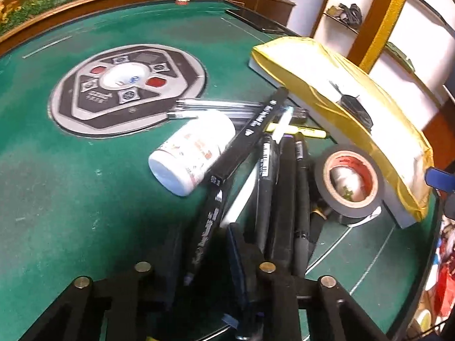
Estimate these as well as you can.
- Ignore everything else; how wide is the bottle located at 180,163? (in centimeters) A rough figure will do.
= 3
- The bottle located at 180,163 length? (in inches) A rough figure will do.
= 3
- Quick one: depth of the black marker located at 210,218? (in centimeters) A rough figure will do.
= 12
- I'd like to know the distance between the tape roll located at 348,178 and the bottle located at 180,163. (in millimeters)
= 125
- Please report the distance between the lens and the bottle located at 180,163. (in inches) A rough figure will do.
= 5
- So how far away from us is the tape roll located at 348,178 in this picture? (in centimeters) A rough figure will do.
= 13
